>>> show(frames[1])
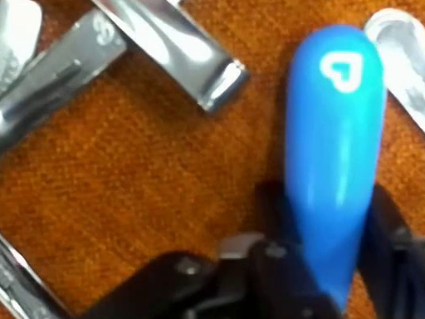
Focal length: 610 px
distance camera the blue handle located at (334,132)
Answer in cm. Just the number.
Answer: 14.1
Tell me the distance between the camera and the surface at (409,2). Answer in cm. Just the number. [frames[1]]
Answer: 17.4
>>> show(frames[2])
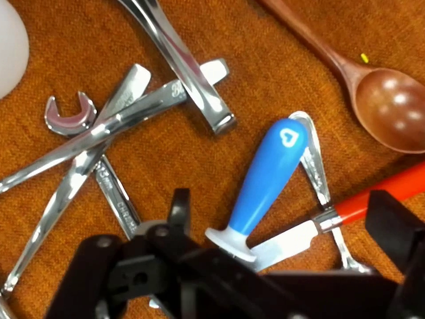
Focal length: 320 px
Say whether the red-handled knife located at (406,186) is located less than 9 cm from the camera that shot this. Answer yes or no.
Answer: no
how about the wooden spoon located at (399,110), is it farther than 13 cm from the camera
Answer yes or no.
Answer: yes
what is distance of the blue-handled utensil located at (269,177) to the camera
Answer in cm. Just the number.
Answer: 19.6
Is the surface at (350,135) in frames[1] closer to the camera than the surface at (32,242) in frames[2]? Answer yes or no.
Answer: yes
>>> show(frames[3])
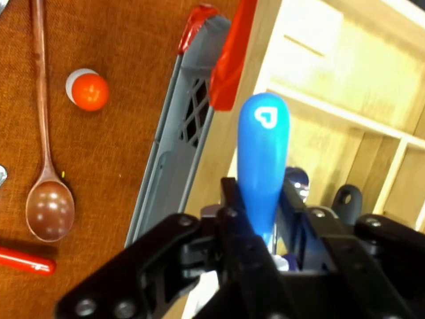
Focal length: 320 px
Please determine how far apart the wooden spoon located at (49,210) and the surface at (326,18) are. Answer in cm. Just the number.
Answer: 29.5
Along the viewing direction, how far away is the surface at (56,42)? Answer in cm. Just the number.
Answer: 29.0
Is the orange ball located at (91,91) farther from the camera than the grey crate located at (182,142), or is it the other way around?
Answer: grey crate
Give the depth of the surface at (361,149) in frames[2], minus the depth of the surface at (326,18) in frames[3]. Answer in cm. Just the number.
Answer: -3.7
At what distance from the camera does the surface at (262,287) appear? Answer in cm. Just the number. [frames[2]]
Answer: 8.0
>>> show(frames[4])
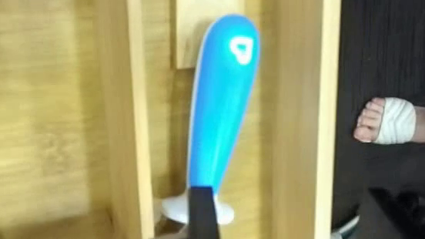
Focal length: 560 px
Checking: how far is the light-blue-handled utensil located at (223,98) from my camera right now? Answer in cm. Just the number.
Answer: 22.7
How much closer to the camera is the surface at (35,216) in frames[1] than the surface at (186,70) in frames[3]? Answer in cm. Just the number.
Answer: 16.0
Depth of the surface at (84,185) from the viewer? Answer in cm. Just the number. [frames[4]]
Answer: 23.0
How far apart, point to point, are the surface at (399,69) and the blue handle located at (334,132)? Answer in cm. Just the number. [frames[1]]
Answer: 4.5
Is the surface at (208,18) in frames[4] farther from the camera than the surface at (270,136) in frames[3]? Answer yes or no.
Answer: yes
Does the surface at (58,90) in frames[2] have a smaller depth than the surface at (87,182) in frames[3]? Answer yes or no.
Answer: yes
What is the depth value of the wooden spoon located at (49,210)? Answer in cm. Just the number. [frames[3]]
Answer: 30.9
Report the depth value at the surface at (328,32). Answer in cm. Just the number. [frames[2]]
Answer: 20.6
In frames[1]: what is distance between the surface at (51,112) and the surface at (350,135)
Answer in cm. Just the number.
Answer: 7.5
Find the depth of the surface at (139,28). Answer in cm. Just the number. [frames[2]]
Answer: 19.4
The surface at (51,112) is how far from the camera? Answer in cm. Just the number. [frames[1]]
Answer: 15.6
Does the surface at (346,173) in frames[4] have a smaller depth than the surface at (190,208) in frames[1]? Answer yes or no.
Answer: no
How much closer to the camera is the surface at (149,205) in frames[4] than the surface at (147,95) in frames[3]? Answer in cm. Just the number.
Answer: 13.6
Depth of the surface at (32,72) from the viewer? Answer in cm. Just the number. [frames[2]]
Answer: 19.1
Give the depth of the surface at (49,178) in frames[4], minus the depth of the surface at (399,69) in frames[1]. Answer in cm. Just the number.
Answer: 4.9
